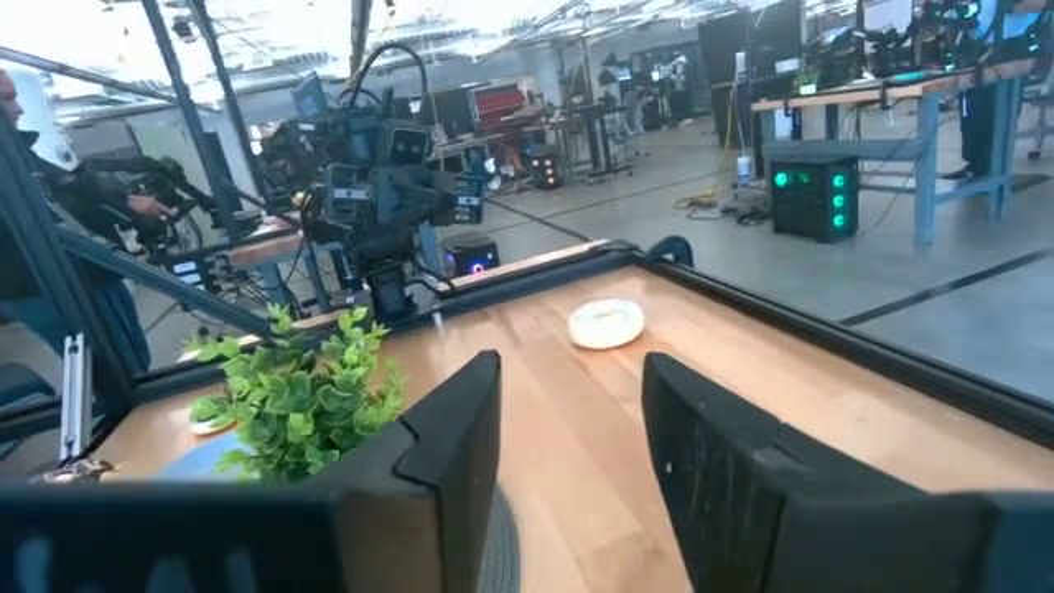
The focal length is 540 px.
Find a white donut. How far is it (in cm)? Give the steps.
Pixel: (608, 322)
Edge pixels: (569, 330), (644, 317)
Size in the image = sqrt((644 - 569)^2 + (330 - 317)^2) = 76 px
Real size ≈ 8.1 cm
Distance from the camera = focal length * real size / size in the image = 540 * 8.1 / 76 = 57.6 cm
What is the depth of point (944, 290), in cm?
250.5
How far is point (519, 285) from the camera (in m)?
0.795
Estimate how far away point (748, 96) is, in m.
4.037
